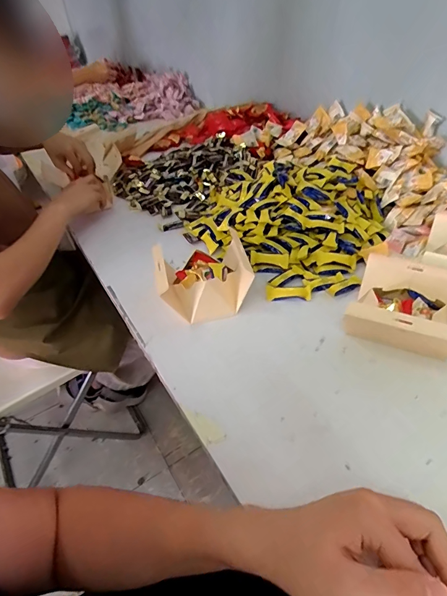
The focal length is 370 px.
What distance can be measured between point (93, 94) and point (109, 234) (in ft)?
3.976

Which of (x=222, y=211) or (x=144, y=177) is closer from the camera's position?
(x=222, y=211)

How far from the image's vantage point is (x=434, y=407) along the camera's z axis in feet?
1.357

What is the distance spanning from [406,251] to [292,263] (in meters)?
0.194

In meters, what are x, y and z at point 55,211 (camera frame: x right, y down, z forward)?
(-0.300, -0.154, 0.665)

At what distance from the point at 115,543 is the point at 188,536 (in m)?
0.090

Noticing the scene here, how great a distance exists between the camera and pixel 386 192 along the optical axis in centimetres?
70.8

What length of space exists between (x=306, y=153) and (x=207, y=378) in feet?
2.197

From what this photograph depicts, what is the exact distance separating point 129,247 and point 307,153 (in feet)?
1.611

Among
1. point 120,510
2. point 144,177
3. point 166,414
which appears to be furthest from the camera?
point 166,414

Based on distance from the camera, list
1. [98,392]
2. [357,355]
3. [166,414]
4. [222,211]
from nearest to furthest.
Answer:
[357,355] < [222,211] < [98,392] < [166,414]

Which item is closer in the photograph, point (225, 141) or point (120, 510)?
point (120, 510)

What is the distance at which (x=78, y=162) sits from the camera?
910 mm

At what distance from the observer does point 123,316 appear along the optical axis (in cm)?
58.2

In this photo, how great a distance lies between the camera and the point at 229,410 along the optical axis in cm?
44.0

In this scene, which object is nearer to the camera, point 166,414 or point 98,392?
point 98,392

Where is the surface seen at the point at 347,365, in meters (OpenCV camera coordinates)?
(0.159, 0.086, 0.471)

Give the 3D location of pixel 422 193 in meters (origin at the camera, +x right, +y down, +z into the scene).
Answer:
(0.375, -0.196, 0.699)

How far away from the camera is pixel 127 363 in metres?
1.122

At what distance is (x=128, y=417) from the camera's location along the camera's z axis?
1222 mm

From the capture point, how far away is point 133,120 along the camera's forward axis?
4.679ft

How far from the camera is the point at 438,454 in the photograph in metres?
0.376

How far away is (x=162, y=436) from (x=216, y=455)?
85.8 centimetres
